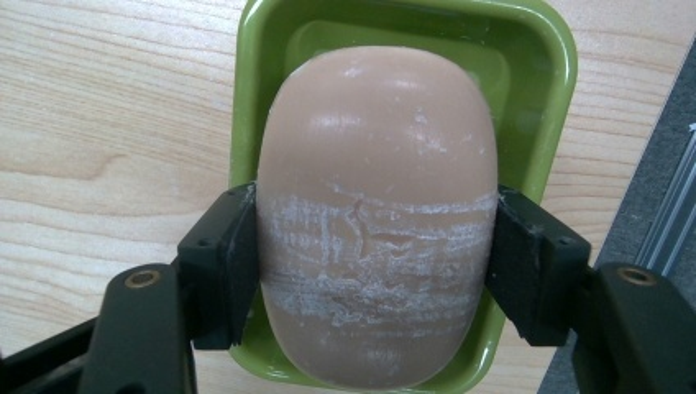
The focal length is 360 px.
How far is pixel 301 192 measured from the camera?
7.4 cm

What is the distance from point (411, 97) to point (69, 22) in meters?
0.136

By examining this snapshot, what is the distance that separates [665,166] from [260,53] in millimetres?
1000

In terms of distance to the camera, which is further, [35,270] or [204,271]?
[35,270]

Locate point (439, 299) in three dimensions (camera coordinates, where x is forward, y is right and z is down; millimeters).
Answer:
(79, 20, 23)

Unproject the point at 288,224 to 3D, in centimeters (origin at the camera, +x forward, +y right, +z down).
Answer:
(7.7, -1.3, 0.6)

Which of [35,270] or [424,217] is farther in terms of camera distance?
[35,270]

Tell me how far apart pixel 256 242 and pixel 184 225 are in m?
0.077

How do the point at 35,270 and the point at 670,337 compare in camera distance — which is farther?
the point at 35,270

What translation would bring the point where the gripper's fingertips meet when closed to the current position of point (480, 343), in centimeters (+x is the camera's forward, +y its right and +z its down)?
(0.6, 3.5, 4.3)

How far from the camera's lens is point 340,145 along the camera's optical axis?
69 mm

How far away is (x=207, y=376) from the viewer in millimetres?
166

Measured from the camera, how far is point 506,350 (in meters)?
0.157

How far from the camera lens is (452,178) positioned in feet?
0.237

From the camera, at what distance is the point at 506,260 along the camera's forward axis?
0.262 ft

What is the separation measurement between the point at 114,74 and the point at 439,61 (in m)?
0.123

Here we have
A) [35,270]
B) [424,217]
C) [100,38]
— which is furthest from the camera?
[35,270]

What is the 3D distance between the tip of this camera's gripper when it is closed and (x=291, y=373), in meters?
0.060

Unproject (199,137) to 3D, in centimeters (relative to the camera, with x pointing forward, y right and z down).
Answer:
(13.8, -5.7, -2.3)

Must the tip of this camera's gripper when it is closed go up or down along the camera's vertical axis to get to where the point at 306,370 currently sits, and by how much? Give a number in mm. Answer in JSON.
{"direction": "down", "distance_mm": 36}

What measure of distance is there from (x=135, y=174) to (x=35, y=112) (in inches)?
1.73

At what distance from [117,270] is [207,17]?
0.112 m

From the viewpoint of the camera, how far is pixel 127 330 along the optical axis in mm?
53

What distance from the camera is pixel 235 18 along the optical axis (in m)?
0.126

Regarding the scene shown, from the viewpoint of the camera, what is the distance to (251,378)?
0.543 ft

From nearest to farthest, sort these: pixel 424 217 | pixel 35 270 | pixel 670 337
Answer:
1. pixel 670 337
2. pixel 424 217
3. pixel 35 270

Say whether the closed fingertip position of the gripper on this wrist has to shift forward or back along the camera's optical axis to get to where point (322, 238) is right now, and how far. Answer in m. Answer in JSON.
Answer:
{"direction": "back", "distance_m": 0.038}
